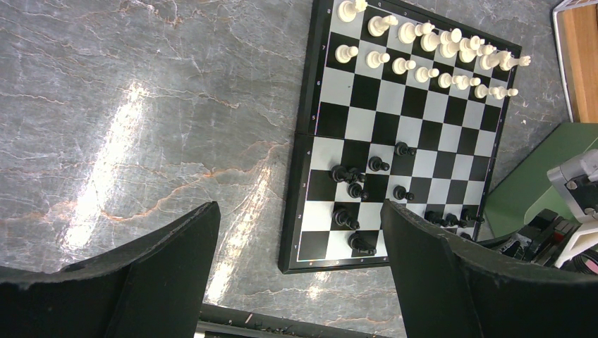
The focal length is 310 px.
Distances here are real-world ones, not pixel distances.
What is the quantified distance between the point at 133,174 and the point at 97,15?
0.399 feet

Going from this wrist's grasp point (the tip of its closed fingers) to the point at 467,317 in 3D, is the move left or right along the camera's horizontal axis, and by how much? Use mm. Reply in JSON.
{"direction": "right", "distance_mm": 41}

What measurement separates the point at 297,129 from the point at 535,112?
372 mm

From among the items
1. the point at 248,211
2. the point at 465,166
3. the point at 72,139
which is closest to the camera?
the point at 72,139

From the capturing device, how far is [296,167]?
296 mm

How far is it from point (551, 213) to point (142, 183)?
13.50 inches

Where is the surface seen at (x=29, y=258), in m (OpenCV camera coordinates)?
(-0.213, 0.069, 0.234)

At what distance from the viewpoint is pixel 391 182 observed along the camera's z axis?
0.336 meters

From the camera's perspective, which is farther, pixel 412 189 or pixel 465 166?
pixel 465 166

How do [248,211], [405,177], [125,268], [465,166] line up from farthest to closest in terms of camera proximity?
[465,166]
[405,177]
[248,211]
[125,268]

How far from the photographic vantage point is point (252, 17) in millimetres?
264

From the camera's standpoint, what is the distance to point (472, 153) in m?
0.378

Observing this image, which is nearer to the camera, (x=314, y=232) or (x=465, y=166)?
(x=314, y=232)

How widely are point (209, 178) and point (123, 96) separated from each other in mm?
95

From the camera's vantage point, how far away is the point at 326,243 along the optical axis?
31.9cm

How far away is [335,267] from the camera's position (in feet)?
1.081

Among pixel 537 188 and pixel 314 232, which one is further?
pixel 537 188

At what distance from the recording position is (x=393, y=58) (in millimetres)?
306

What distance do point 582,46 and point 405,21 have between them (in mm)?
320

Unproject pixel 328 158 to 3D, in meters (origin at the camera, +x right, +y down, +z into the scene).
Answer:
(0.025, -0.011, 0.301)

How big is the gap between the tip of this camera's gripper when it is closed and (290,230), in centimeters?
15.8

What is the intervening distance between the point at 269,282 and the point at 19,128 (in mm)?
248

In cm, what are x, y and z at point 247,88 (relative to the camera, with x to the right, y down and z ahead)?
(-5.0, -7.3, 27.4)

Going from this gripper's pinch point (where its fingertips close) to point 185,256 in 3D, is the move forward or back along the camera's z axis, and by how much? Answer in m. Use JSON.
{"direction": "back", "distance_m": 0.045}

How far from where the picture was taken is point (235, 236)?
29.7cm

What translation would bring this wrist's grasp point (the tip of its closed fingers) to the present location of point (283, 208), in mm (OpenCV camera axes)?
(-19, 20, 161)

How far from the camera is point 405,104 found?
32.4 centimetres
